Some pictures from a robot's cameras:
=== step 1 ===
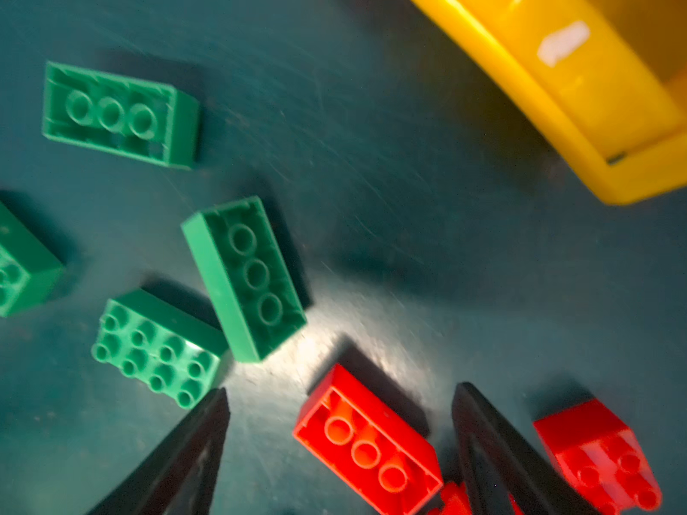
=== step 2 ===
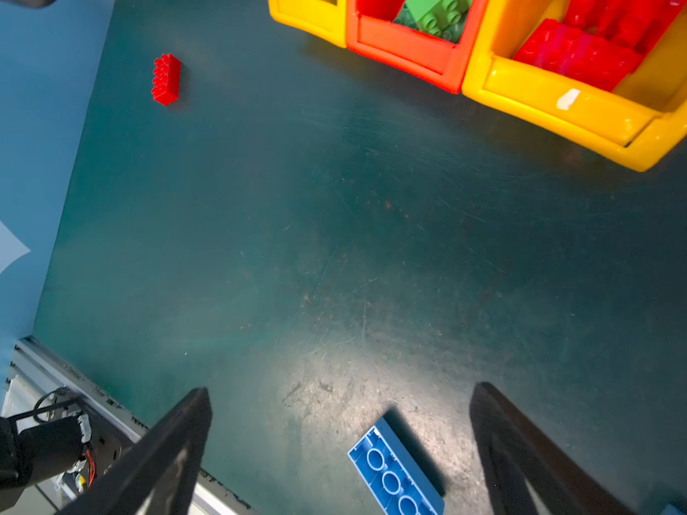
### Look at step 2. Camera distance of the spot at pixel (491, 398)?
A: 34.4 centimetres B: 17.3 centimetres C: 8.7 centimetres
C: 8.7 centimetres

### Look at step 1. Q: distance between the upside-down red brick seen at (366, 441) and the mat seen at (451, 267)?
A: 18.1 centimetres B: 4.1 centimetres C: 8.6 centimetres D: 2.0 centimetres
C: 8.6 centimetres

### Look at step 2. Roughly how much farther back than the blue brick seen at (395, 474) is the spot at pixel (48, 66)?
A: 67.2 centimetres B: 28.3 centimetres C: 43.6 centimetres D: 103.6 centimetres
B: 28.3 centimetres

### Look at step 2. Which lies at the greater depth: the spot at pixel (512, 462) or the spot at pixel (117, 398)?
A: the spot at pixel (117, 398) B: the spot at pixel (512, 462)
A: the spot at pixel (117, 398)

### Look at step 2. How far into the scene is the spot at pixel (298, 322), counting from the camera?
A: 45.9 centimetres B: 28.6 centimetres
B: 28.6 centimetres

